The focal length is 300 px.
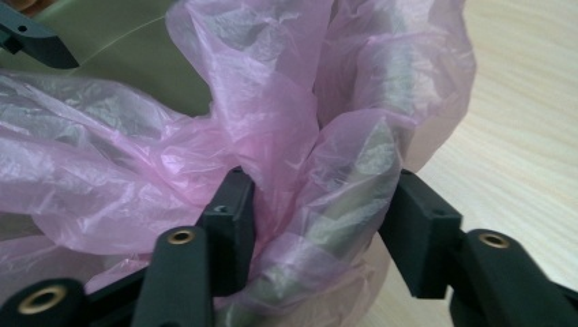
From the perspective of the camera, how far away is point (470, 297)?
0.06m

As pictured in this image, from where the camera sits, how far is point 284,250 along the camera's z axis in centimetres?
7.1

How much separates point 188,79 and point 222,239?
7.93 inches

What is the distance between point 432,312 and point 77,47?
12.17 inches

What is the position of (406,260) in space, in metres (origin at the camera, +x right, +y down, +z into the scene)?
(0.032, 0.026, 0.079)

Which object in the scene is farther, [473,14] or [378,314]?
[473,14]

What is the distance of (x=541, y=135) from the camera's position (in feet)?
0.90

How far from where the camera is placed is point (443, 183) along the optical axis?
0.27m

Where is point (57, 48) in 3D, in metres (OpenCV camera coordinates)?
(-0.103, -0.051, 0.131)

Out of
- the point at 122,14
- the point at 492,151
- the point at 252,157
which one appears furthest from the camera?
the point at 492,151

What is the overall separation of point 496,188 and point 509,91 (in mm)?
116

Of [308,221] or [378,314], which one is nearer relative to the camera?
[308,221]

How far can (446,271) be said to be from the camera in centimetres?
7.2

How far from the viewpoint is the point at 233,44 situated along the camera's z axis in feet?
0.32

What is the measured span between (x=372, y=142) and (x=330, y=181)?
0.049ft

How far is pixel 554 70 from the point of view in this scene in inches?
12.04

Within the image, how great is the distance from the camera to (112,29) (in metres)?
0.19

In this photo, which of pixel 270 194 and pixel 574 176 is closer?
pixel 270 194

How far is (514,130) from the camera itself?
282 millimetres

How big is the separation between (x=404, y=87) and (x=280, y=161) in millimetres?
43

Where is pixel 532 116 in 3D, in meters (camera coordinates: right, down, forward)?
(0.237, -0.045, 0.285)

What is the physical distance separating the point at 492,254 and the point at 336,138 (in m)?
0.04

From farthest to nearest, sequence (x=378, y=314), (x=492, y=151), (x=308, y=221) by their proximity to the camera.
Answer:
(x=492, y=151) > (x=378, y=314) > (x=308, y=221)
